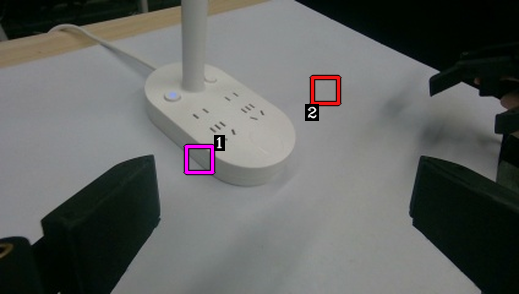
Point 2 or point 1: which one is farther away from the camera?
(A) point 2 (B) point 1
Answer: (A)
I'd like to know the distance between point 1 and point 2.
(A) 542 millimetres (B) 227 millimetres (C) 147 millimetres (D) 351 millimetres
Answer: (B)
